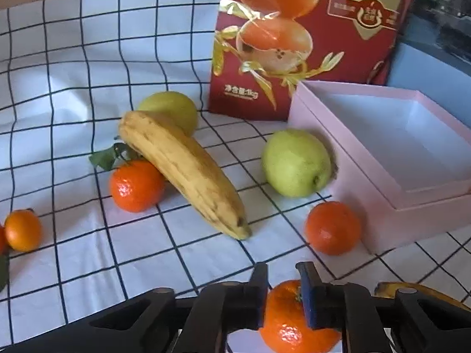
[request] Which is wider in real life, the leafy mandarin or the green apple?
[reply] The green apple
[request] Which way must the green apple move to reach the leafy mandarin, left or right?
[reply] Left
[request] The open pink box at (441, 206) is fixed in place; which horizontal direction should the checked cloth at (70, 84) be shifted to reach it?
[reply] Right
[request] Looking at this image, is the checked cloth at (70, 84) placed to the right or the left of the upright red bag at (306, 12)?
[reply] Left
